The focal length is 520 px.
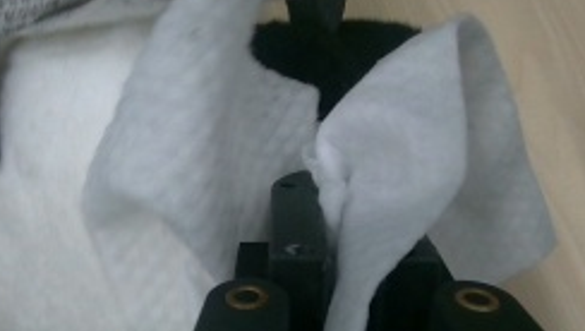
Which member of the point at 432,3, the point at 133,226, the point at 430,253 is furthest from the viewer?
the point at 432,3

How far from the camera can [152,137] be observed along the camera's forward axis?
0.091 metres

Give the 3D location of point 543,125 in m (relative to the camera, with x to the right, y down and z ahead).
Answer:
(0.118, -0.019, 0.249)

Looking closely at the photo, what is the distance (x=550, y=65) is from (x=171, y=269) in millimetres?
225

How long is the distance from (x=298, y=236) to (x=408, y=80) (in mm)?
31

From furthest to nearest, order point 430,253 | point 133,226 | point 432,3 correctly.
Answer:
point 432,3 → point 133,226 → point 430,253

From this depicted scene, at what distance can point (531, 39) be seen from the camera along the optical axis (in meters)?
0.265

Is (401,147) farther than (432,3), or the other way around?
(432,3)

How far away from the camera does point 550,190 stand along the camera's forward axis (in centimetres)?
23.9

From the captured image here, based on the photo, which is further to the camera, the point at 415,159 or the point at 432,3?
the point at 432,3

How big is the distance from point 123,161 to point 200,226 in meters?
0.018

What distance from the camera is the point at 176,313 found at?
112mm

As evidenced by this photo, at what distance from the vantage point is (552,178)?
0.789 feet

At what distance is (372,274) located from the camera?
77 millimetres

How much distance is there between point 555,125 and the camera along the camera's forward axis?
249 mm

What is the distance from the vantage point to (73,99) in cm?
10.8

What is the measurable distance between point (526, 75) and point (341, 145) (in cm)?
20.2

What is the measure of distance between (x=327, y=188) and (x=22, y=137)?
7.1cm

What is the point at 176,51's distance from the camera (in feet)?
0.297

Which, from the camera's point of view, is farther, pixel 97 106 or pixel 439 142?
pixel 97 106

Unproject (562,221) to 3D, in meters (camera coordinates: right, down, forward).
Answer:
(0.120, 0.025, 0.234)

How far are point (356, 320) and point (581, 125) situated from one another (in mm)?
217

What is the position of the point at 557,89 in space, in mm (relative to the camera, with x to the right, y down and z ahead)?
(128, -36, 255)
